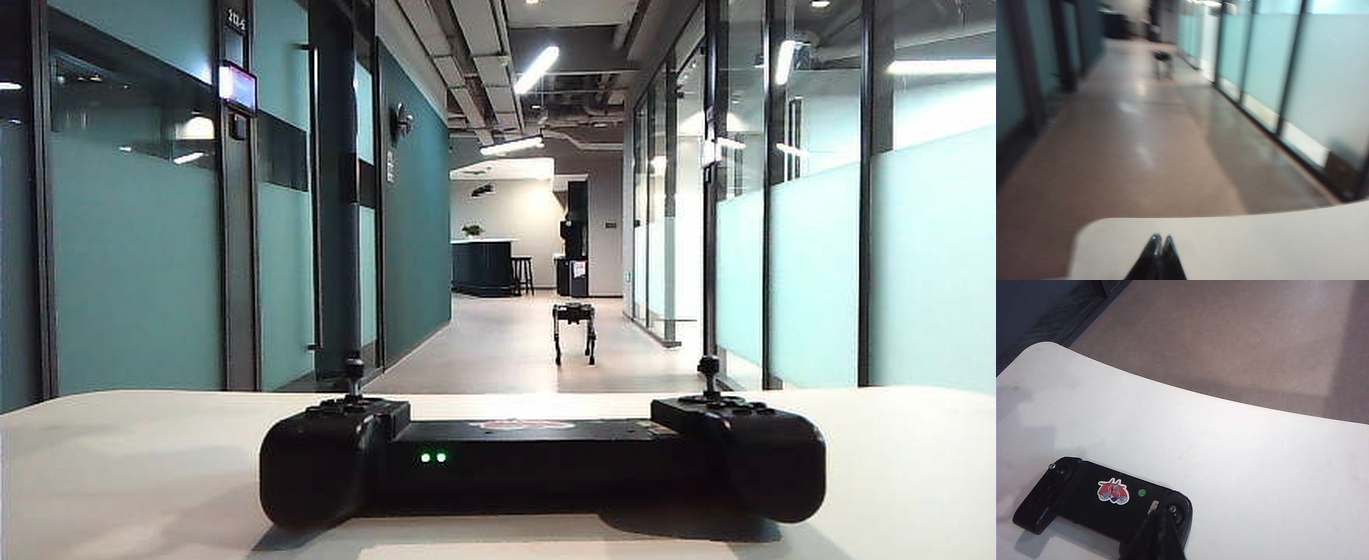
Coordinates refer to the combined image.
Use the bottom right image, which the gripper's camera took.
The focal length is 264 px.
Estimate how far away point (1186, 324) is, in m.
1.73
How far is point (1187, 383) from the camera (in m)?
1.46
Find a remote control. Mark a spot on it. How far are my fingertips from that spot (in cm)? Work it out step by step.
Where the fingertips would meet: at (1161, 522), depth ≈ 9.6 cm
Remote control: at (1083, 499), depth ≈ 34.8 cm
Ahead = object depth − fingertip depth = 34.8 − 9.6 = 25.2 cm
Right of the fingertips ≈ -12.5 cm
Down from the fingertips ≈ 6.8 cm
Distance = √(ahead² + right² + down²) = √(25.2² + (-12.5)² + 6.8²) = 28.9 cm
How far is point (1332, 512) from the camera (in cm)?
34.0
